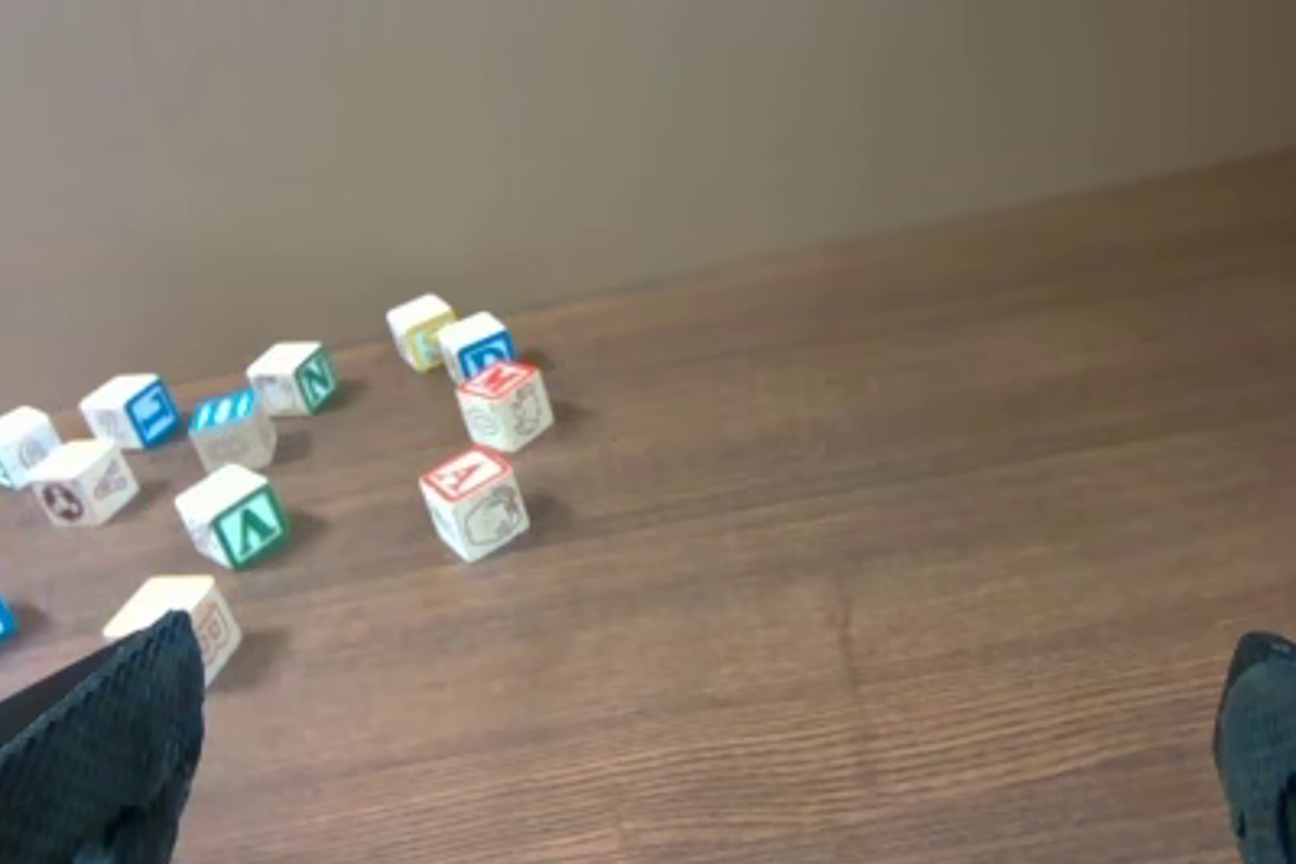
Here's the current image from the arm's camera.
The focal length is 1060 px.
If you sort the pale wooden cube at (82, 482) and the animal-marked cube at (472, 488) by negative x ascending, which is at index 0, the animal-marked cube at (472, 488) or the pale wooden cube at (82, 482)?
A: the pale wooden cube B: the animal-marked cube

B: the animal-marked cube

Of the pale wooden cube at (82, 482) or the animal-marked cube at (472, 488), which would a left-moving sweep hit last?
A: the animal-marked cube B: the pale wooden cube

B: the pale wooden cube

